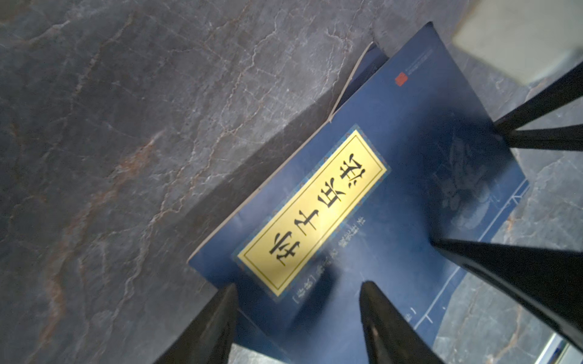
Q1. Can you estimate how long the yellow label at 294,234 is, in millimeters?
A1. I'd put the yellow label at 294,234 at 91 mm.

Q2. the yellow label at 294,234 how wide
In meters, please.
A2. Maybe 0.029 m.

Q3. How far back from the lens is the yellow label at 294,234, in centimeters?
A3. It's 10.9 cm away.

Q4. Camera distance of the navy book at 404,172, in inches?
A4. Somewhere near 4.9 in.

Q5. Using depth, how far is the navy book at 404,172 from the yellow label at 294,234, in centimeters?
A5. About 7.5 cm apart.

